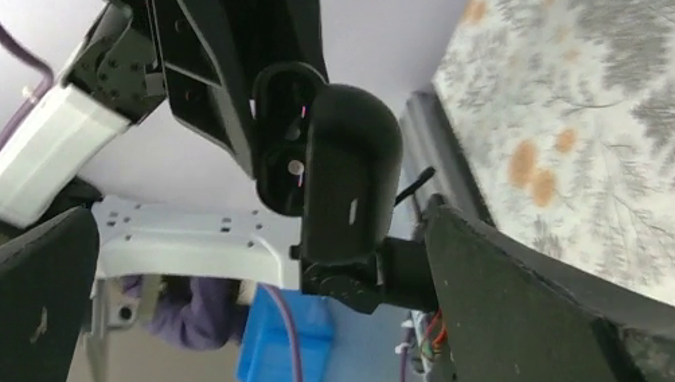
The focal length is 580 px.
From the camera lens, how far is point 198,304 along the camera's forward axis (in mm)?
1541

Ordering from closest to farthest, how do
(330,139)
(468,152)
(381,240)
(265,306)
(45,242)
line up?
1. (45,242)
2. (330,139)
3. (381,240)
4. (468,152)
5. (265,306)

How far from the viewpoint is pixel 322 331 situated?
917 mm

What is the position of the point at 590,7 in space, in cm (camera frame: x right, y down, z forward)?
(18.2, -13.4, 43.7)

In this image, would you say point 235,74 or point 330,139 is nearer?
point 330,139

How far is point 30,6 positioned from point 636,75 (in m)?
0.662

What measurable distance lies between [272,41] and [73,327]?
133 mm

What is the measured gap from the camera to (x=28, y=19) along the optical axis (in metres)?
0.686

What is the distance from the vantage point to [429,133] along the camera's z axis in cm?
68.2

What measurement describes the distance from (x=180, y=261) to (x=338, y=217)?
1.205 ft

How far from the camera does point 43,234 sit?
11.2cm

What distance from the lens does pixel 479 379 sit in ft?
0.397

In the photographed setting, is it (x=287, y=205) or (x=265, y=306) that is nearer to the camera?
(x=287, y=205)

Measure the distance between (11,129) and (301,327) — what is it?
57.3 cm

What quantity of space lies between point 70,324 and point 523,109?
1.457 ft

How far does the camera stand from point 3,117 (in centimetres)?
77.4

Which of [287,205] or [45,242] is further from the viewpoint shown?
[287,205]

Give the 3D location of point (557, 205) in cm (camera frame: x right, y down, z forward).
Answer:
(15.3, 0.9, 43.3)

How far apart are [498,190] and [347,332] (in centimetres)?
41.2

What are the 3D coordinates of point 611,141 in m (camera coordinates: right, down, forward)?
(0.172, -0.032, 0.391)

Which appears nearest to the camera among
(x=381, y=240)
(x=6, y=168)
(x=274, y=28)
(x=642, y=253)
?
(x=381, y=240)

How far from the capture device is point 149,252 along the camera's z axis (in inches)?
19.72

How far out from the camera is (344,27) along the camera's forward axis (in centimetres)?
72.7
